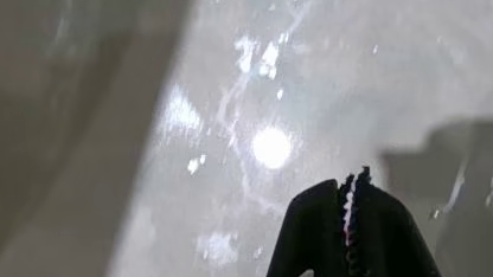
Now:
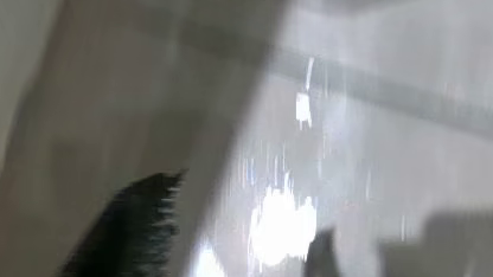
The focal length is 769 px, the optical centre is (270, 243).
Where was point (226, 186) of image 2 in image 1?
[194, 16]
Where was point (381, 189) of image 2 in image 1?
[351, 9]
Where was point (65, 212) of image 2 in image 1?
[32, 54]
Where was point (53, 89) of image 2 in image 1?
out of view
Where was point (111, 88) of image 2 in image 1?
out of view
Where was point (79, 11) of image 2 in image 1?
out of view
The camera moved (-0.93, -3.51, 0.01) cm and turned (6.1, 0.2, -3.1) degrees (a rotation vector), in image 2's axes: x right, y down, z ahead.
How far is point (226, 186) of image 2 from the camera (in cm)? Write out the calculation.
In image 1: (194, 16)
Lens distortion: small
Without the rotation = (194, 16) rotated by (-6.1, -0.2, 3.1) degrees = (203, 99)
Shift in y = 99 - 186 = -87 px
Pixels from centre = 99 - 243 = -144 px
Depth = (focal length * move down - pixels from centre * move ahead) / shift = (769 * (-3.51) - (-144) * 0.01) / (-87) = (-2699.19 - (-1.44)) / (-87) = -2697.75 / (-87) = 31.0 cm
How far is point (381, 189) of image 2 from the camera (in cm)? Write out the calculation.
In image 1: (351, 9)
Lens distortion: small
Without the rotation = (351, 9) rotated by (-6.1, -0.2, 3.1) degrees = (356, 100)
Shift in y = 100 - 189 = -89 px
Pixels from centre = 100 - 243 = -143 px
Depth = (focal length * move down - pixels from centre * move ahead) / shift = (769 * (-3.51) - (-143) * 0.01) / (-89) = (-2699.19 - (-1.43)) / (-89) = -2697.76 / (-89) = 30.3 cm
